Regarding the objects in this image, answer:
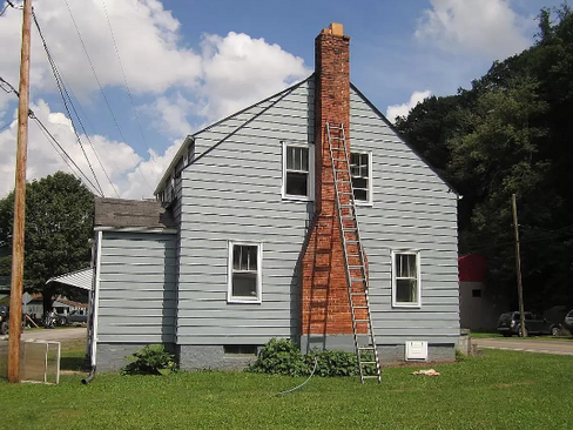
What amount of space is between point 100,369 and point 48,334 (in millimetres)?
24477

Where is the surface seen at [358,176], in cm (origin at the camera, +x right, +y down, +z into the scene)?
(186, -98, 1657)

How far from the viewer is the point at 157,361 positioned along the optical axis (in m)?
14.1

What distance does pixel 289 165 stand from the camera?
635 inches

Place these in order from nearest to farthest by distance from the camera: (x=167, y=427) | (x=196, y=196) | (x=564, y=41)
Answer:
(x=167, y=427) → (x=196, y=196) → (x=564, y=41)

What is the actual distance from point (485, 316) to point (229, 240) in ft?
125

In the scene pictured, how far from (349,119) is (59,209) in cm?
4280

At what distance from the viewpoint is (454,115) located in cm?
6743

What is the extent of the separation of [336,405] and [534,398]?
351 cm

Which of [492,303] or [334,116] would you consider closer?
[334,116]

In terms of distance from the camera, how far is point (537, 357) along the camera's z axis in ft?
63.5

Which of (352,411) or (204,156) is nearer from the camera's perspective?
(352,411)

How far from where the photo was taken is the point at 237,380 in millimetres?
13185

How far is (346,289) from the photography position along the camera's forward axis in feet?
50.4

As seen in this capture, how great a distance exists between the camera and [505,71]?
2721 inches

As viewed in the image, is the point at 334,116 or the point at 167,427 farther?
the point at 334,116

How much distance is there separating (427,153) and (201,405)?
211ft

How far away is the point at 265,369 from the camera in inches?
578

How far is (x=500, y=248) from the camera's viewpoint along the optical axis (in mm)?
46125

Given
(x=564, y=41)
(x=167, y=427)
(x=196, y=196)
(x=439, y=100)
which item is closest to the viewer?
(x=167, y=427)

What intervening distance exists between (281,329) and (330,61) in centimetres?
677

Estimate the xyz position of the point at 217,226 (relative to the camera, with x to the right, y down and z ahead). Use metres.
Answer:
(-1.64, 0.27, 15.20)

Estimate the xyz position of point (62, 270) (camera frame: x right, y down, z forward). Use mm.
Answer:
(-18629, 4644, 52724)
